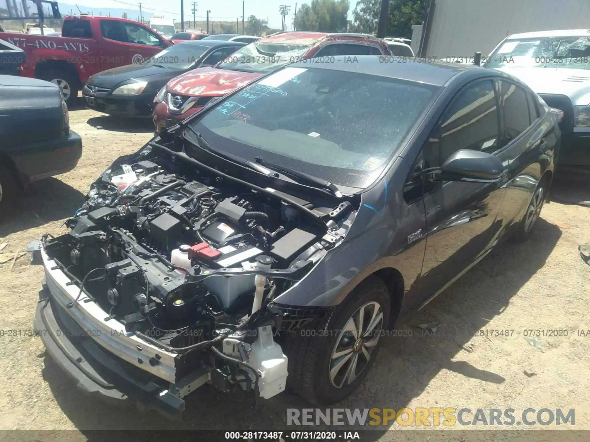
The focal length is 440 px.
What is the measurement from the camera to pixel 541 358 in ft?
10.0

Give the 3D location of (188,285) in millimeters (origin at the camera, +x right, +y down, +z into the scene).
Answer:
(-476, 289, 1973)

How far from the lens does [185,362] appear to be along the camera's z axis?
1846mm

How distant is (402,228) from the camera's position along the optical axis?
2.38 metres

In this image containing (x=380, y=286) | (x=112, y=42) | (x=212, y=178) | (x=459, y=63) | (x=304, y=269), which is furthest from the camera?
(x=112, y=42)

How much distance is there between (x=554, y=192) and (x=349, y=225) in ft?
17.8

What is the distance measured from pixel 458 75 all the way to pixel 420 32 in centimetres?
1904

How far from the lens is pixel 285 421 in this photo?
2396mm

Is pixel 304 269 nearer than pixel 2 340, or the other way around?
pixel 304 269

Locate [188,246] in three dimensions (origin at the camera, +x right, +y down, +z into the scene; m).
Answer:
(-0.56, 0.13, 2.31)

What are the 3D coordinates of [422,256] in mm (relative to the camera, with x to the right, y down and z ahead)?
(759, 212, 2613)

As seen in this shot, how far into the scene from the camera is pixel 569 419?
8.52 ft

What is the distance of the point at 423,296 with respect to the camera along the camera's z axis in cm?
286

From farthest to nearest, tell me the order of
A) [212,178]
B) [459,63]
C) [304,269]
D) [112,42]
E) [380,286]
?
[112,42] → [459,63] → [212,178] → [380,286] → [304,269]

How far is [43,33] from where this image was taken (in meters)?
9.51

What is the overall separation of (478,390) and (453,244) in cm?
92

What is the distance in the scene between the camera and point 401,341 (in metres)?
3.08

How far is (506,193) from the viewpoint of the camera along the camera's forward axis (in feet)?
11.2

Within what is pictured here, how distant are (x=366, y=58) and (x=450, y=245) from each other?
1.62 m

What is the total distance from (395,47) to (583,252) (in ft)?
23.8

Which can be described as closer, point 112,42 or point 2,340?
point 2,340

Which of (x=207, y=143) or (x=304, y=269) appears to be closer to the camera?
(x=304, y=269)

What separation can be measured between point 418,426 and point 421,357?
562 millimetres
